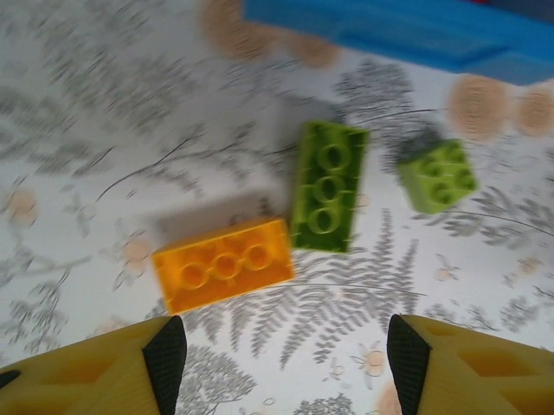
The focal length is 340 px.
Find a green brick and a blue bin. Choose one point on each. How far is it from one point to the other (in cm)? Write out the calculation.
Green brick: at (331, 147), depth ≈ 16.7 cm
Blue bin: at (448, 35), depth ≈ 13.9 cm
Difference in the image plane ≈ 6.1 cm
Depth difference = 16.7 - 13.9 = 2.8 cm
Distance = √(difference in the image plane² + depth difference²) = √(6.1² + 2.8²) = 6.7 cm
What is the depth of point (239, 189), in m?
0.181
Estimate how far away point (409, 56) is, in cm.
16.1
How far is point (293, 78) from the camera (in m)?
0.179
